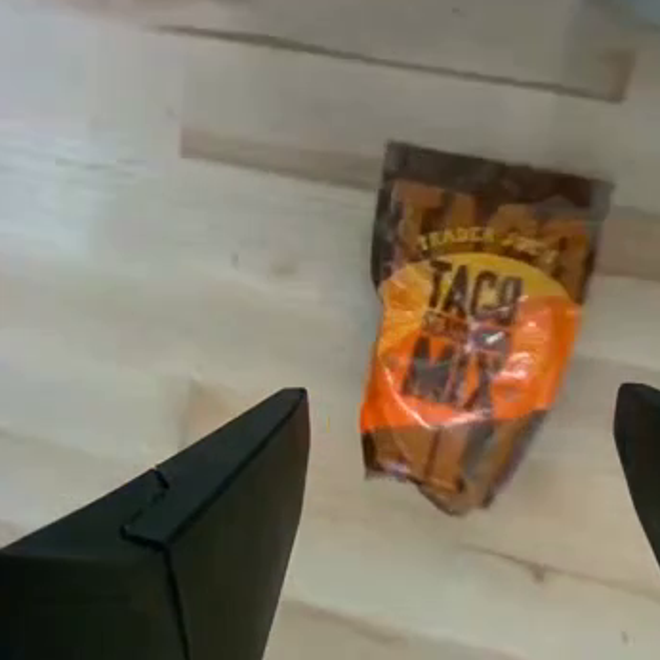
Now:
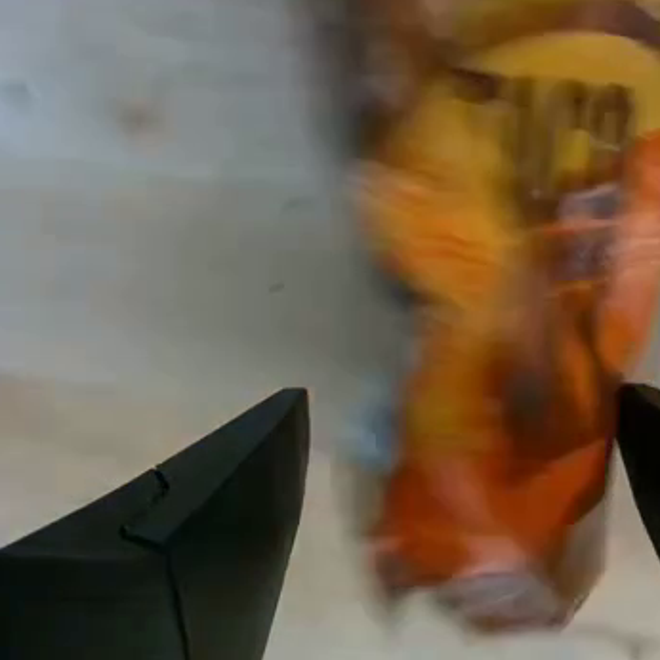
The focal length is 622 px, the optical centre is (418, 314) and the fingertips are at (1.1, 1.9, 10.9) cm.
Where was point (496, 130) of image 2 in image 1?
[448, 282]
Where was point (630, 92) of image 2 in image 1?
[521, 279]
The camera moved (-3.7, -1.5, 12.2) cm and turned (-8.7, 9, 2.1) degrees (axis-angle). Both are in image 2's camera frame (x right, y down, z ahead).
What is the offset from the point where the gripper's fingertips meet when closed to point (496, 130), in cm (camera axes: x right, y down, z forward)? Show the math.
In image 1: (448, 282)
Lens distortion: small
With the camera's turn undone = (448, 282) rotated by (8.7, -9, -2.1) degrees = (346, 186)
Parallax in x = 346 - 496 = -150 px
Pixels from centre = 346 - 418 = -72 px
Depth = (focal length * move right - pixels from centre * move ahead) / parallax = (622 * (-3.7) - (-72) * 12.2) / (-150) = (-2301.4 - (-878.4)) / (-150) = -1423 / (-150) = 9.5 cm
Right of the camera = (x - centre x) * depth / focal length = (496 - 418) * 9.5 / 622 = 1.2 cm
Down from the camera = (y - centre y) * depth / focal length = (130 - 314) * 9.5 / 622 = -2.8 cm
Offset = (right, down, depth) - fingertips = (1.2, -2.8, 9.5) - (1.1, 1.9, 10.9) = (0.1, -4.7, -1.4) cm
Between the fingers? no
